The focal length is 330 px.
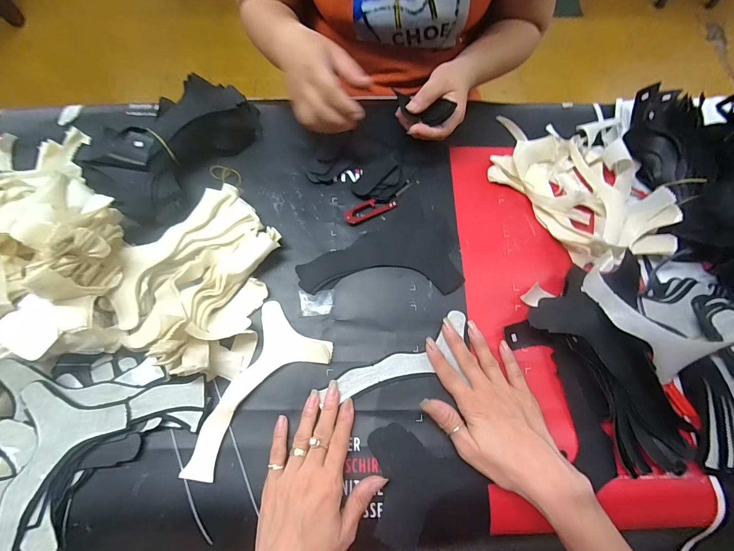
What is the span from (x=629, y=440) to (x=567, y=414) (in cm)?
5.5

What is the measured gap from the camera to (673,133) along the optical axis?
0.416 metres

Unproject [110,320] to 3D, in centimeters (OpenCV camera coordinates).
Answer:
(-27.4, 4.8, 35.3)

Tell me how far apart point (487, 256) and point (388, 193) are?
14.8cm

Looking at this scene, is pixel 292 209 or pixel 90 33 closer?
pixel 292 209

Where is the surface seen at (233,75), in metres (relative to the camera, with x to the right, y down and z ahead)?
(-0.633, -0.953, 1.574)

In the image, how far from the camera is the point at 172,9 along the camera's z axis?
4.815 ft

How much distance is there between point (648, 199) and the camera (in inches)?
15.75

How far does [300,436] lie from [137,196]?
322mm

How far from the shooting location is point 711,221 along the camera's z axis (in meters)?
0.365

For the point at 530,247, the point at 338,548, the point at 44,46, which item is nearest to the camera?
the point at 338,548

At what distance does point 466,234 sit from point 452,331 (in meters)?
0.129

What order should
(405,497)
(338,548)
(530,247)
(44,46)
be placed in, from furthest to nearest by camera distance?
(44,46) > (530,247) > (405,497) > (338,548)

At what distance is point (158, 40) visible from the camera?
4.687 ft

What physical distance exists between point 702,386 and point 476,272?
9.74 inches

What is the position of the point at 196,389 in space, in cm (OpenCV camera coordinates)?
(-17.2, 11.5, 33.4)

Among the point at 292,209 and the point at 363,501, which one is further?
the point at 292,209

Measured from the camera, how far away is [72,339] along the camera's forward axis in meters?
0.318

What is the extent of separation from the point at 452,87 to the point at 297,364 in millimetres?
370

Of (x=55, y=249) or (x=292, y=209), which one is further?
(x=292, y=209)

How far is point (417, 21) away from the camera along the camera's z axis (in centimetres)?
43.9

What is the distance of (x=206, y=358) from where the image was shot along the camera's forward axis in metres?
0.324

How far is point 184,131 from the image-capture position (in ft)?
1.300
